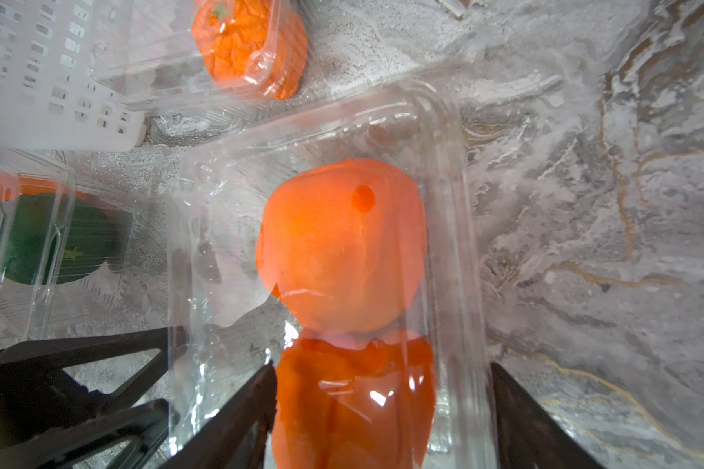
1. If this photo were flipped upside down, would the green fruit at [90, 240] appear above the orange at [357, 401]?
no
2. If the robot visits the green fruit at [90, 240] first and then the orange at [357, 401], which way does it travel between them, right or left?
right
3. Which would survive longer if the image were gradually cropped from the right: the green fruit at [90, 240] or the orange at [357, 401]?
the green fruit
